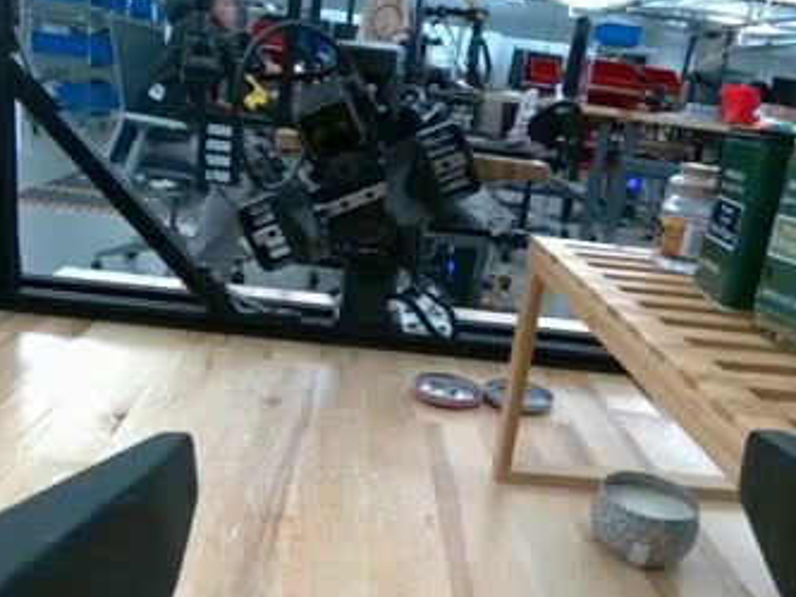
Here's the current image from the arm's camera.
* **object width the small round pot (mm):** 61
* **lens-to-small round pot distance (mm):** 445
